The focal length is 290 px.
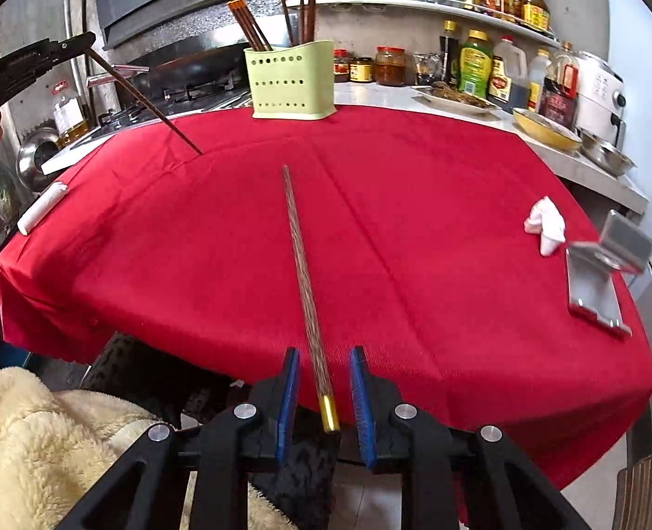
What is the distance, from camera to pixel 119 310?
6.51 inches

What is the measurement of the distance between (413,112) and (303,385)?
50.9 centimetres

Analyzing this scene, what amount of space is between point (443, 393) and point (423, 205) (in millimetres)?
160

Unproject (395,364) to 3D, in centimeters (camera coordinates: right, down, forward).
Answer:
(3.5, 5.0, 13.4)

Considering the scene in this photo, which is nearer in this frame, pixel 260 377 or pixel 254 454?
pixel 254 454

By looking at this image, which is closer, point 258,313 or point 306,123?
point 258,313

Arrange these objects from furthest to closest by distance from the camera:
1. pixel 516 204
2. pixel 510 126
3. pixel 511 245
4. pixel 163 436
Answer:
pixel 510 126, pixel 516 204, pixel 511 245, pixel 163 436

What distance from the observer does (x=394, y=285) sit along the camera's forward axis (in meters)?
0.17

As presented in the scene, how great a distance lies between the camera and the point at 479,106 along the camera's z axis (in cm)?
50.9

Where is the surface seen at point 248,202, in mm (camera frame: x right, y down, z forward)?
(-69, -56, 244)

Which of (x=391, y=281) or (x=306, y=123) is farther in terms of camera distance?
(x=306, y=123)

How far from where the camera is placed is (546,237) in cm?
18.2

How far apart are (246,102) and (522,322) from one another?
68.3cm

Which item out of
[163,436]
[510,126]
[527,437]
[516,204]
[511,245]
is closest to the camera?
[163,436]

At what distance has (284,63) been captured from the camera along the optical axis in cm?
36.5

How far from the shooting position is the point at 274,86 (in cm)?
40.2

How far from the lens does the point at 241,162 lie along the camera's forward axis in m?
0.31

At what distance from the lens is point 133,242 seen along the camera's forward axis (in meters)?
0.21

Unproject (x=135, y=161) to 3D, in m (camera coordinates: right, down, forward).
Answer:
(-0.313, -0.178, 0.375)

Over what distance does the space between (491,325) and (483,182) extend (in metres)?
0.19

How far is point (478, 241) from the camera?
0.654ft

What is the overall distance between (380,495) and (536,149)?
920mm

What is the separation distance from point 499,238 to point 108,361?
18.91 inches
